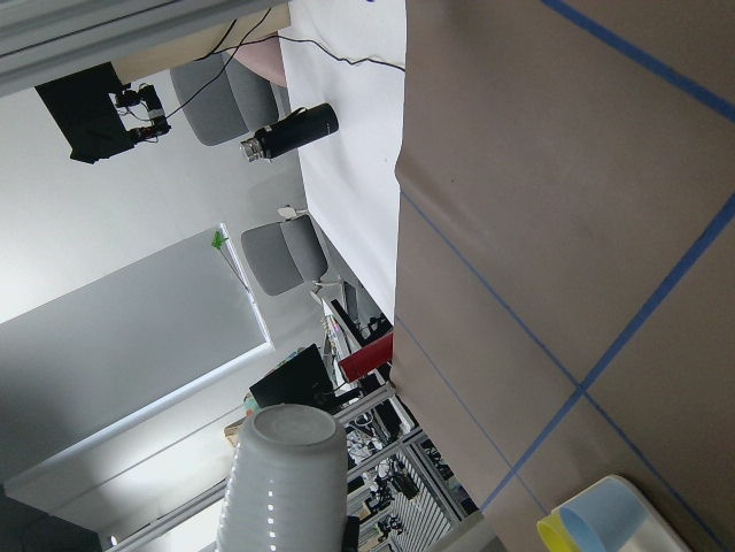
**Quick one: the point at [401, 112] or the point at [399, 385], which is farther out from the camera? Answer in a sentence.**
The point at [399, 385] lies farther out.

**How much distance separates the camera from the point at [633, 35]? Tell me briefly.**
Maybe 37.9 cm.

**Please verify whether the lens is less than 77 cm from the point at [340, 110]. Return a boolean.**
false

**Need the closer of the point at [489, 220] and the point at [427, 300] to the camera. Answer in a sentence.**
That's the point at [489, 220].

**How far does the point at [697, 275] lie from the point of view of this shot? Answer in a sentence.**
That's 42.6 cm.

